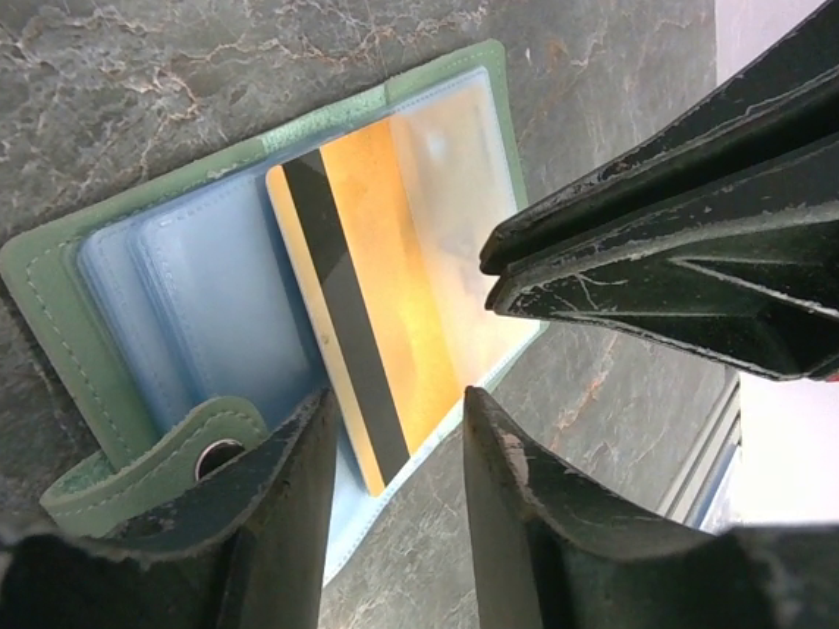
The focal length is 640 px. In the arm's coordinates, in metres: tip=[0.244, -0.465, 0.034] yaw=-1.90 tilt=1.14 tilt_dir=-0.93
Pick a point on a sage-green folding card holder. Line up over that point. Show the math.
Sage-green folding card holder: pixel (38, 270)
Going straight down, the gripper lands at: (329, 395)
Offset right in the picture ≈ -0.070 m
Offset up in the picture ≈ 0.029 m
Picture right, in the arm's axes = (cos(yaw), sin(yaw)) = (cos(-1.90), sin(-1.90)) = (-0.323, -0.946)
Picture up, in the arm's axes = (-sin(yaw), cos(yaw)) = (0.946, -0.323)
Move = offset right * picture right + offset up * picture up = -0.070 * (-0.323, -0.946) + 0.029 * (0.946, -0.323) = (0.050, 0.057) m
Target = tip + move = (0.244, -0.465) + (0.050, 0.057) = (0.294, -0.408) m
Distance to move = sqrt(0.050^2 + 0.057^2) = 0.076 m
Lined up already (within 0.02 m)? 0.076 >= 0.02, so no
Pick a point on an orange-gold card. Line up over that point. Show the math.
Orange-gold card: pixel (336, 189)
Going straight down, the gripper lands at: (329, 395)
Offset right in the picture ≈ -0.002 m
Offset up in the picture ≈ 0.051 m
Picture right, in the arm's axes = (cos(yaw), sin(yaw)) = (cos(-1.90), sin(-1.90)) = (-0.323, -0.946)
Picture up, in the arm's axes = (-sin(yaw), cos(yaw)) = (0.946, -0.323)
Move = offset right * picture right + offset up * picture up = -0.002 * (-0.323, -0.946) + 0.051 * (0.946, -0.323) = (0.049, -0.015) m
Target = tip + move = (0.244, -0.465) + (0.049, -0.015) = (0.293, -0.480) m
Distance to move = sqrt(0.049^2 + (-0.015)^2) = 0.051 m
Lined up already (within 0.02 m)? 0.051 >= 0.02, so no
